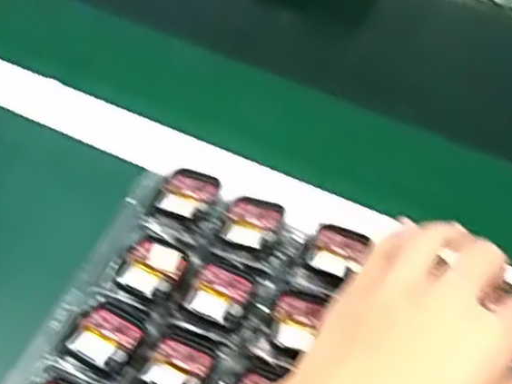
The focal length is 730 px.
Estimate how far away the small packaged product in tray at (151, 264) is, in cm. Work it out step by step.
Edges: (167, 241), (137, 298)
Real size ≈ 3.9 cm
Size in pixels = √((167 − 137)² + (298 − 241)²) = 64 px
Depth = focal length × real size ÷ size in pixels = 730 × 3.9 ÷ 64 = 44.5 cm
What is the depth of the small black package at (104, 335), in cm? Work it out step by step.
Edges: (135, 310), (93, 374)
Real size ≈ 4.4 cm
Size in pixels = √((135 − 93)² + (374 − 310)²) = 77 px
Depth = focal length × real size ÷ size in pixels = 730 × 4.4 ÷ 77 = 41.7 cm
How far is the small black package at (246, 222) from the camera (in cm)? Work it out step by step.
Edges: (223, 215), (280, 233)
Real size ≈ 3.8 cm
Size in pixels = √((280 − 223)² + (233 − 215)²) = 60 px
Depth = focal length × real size ÷ size in pixels = 730 × 3.8 ÷ 60 = 46.2 cm
